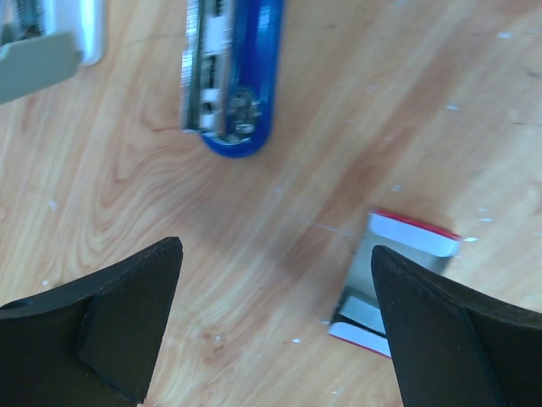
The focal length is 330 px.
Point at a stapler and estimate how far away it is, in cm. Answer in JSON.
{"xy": [230, 55], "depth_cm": 12.8}
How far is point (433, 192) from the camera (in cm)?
14.6
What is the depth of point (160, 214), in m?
0.19
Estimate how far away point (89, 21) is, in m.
0.15
